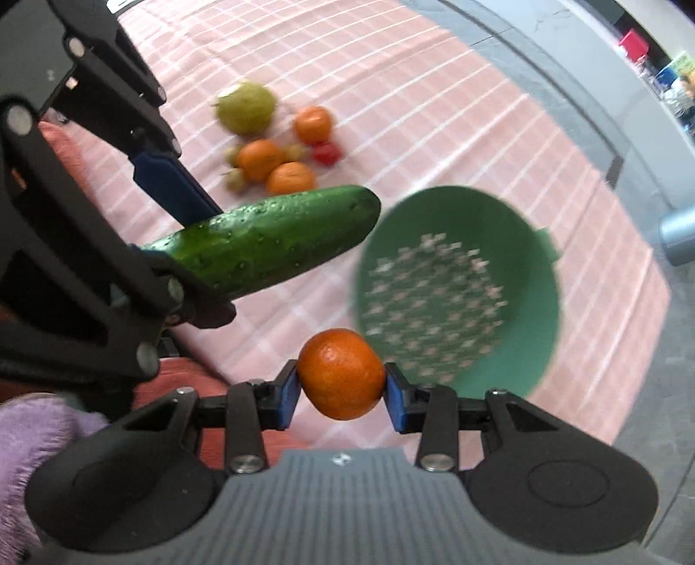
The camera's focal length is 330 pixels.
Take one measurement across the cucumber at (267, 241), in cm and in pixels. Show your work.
Real size ~ 3.4 cm
Edge pixels: (254, 203), (282, 281)
Size in the image = sqrt((282 - 254)**2 + (281 - 203)**2) = 83 px
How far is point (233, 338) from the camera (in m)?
0.295
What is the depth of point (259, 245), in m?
0.120
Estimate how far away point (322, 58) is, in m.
0.357
